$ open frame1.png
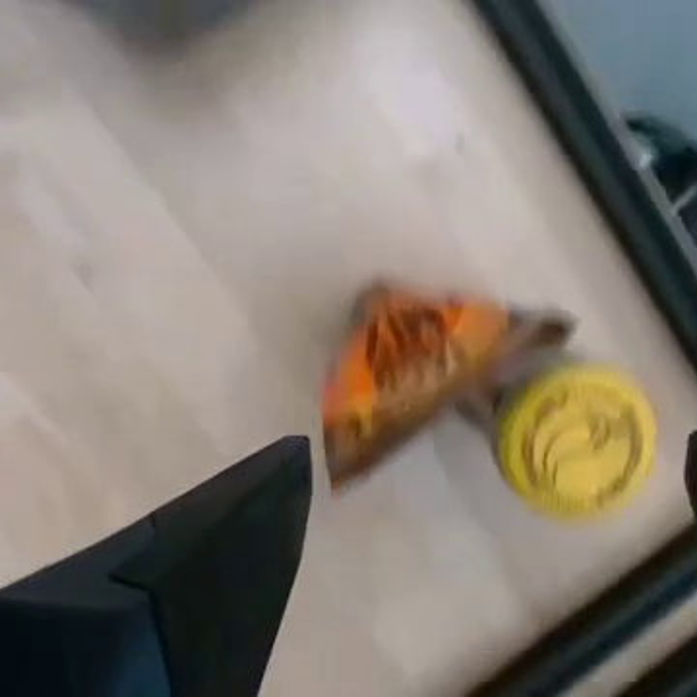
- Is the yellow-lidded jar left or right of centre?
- right
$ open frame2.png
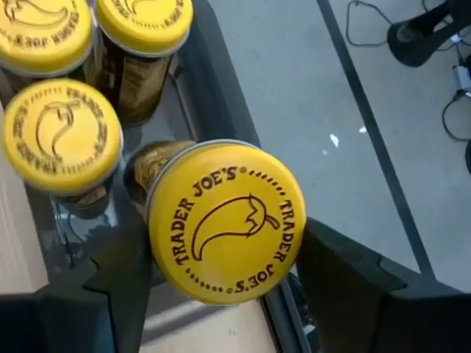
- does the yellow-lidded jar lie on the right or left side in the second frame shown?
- left
